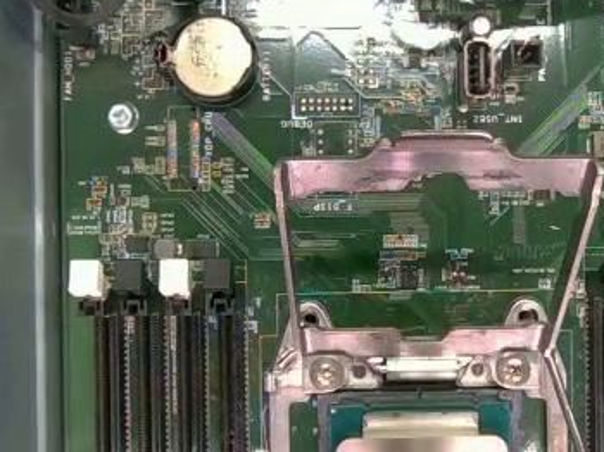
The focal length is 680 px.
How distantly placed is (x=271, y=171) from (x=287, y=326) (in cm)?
4.0

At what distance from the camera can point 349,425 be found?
6.69 inches

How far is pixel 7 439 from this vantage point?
16.3cm

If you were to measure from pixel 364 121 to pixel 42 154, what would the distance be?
0.082 metres

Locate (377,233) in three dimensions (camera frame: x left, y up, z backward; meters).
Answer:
(-0.020, -0.002, -0.177)

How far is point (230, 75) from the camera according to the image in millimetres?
176

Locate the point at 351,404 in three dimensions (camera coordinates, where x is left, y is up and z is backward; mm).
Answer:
(-13, -45, -171)

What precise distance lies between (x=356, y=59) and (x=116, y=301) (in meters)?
0.086

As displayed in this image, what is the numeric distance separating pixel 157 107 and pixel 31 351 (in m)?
0.068

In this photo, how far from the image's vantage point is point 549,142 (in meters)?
0.174

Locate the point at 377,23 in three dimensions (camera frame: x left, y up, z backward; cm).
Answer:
(-2.0, 5.3, -17.9)

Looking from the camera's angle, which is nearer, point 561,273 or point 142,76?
point 561,273

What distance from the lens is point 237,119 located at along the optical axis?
0.181m

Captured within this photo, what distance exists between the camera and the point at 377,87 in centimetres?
17.8

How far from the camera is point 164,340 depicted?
178mm

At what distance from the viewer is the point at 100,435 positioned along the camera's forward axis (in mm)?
181

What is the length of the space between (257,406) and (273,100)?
0.079 m

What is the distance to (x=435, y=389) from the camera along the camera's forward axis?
0.554 ft
